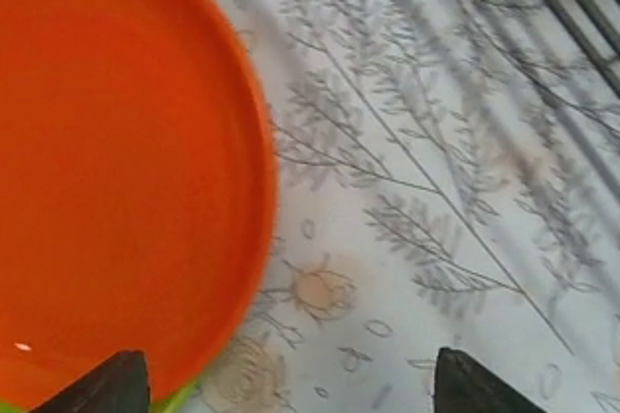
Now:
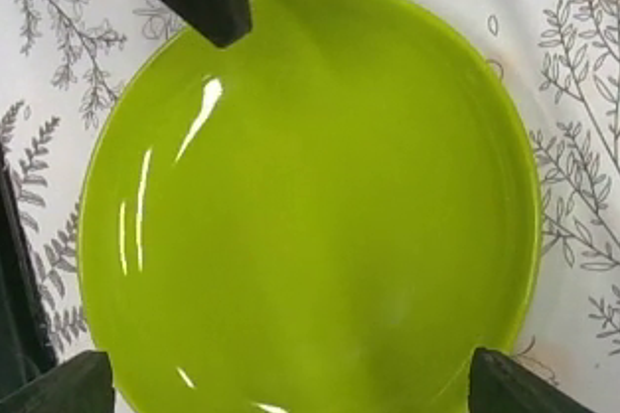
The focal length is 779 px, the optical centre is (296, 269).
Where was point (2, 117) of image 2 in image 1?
out of view
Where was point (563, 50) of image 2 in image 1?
[301, 12]
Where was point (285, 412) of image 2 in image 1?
hidden
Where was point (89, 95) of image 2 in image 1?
out of view
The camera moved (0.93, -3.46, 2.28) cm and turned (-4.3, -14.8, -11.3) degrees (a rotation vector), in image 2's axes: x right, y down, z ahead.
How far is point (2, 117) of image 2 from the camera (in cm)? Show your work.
Match in image 1: out of view, so can't triangulate
Depth ≈ 30.5 cm
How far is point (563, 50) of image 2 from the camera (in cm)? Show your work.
Match in image 1: (301, 12)
Lens distortion: small
With the camera's turn undone = (301, 12) rotated by (4.3, 14.8, 11.3) degrees = (570, -41)
Parallax in y = -41 - 50 = -91 px
Pixels from centre = -41 - 269 = -310 px
Depth = (focal length · move down - pixels from centre · move ahead) / parallax = (779 · (-3.46) - (-310) · 2.28) / (-91) = (-2695.34 - (-706.8)) / (-91) = -1988.54 / (-91) = 21.9 cm
